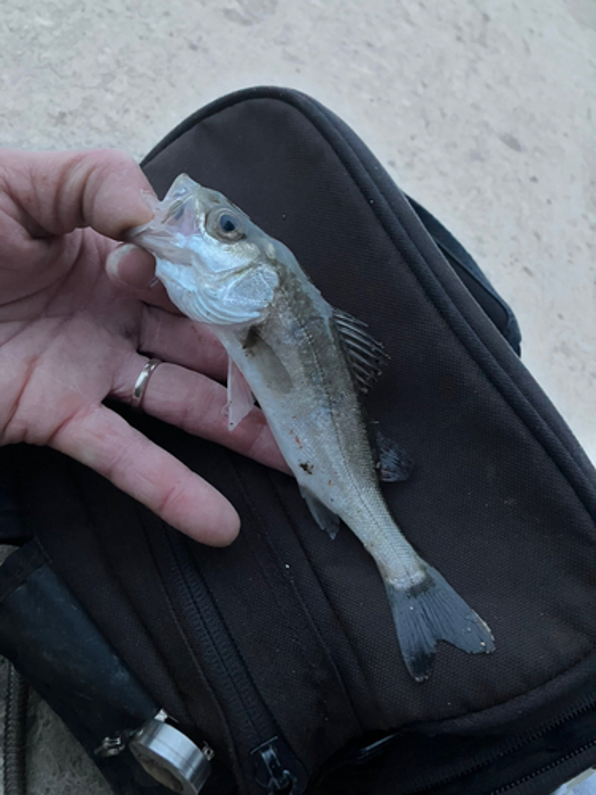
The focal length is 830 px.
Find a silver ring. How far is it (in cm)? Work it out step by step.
Pixel: (143, 382)
Edges: (132, 404), (154, 360)
Size in the image = √((154 - 132)² + (404 - 360)²) = 49 px
Real size ≈ 1.9 cm
Depth = focal length · real size / size in the image = 830 · 1.9 / 49 = 32.2 cm
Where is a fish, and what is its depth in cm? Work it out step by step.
Pixel: (304, 395)
Edges: (175, 180), (471, 652)
Size in the image = √((471 - 175)² + (652 - 180)²) = 557 px
Real size ≈ 20.0 cm
Depth = focal length · real size / size in the image = 830 · 20.0 / 557 = 29.8 cm
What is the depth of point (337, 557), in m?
0.302
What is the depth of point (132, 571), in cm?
29.9
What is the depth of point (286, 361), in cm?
30.2
